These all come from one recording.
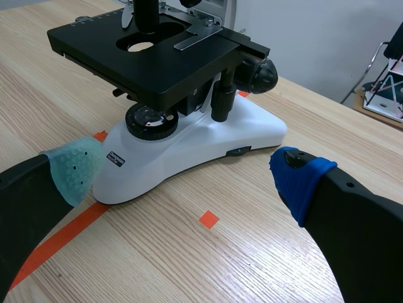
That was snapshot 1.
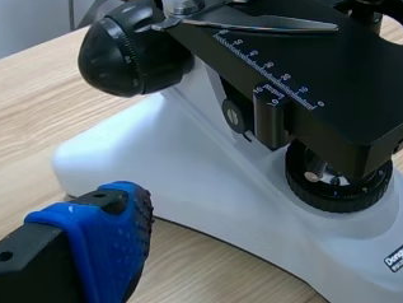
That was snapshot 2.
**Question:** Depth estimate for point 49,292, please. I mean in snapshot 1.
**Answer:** 246 mm

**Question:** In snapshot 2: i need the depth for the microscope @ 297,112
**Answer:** 188 mm

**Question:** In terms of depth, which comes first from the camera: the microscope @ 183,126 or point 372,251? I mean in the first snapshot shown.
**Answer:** point 372,251

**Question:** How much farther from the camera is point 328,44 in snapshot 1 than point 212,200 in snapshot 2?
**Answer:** 870 mm

